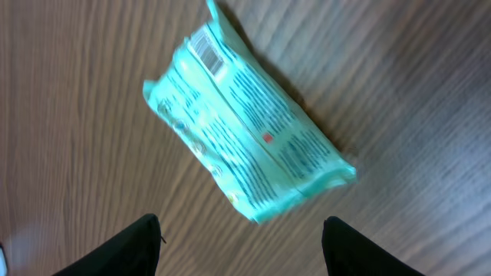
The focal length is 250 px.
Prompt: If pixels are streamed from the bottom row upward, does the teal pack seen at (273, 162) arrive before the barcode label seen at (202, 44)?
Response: Yes

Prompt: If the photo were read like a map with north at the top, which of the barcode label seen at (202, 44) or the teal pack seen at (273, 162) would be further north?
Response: The barcode label

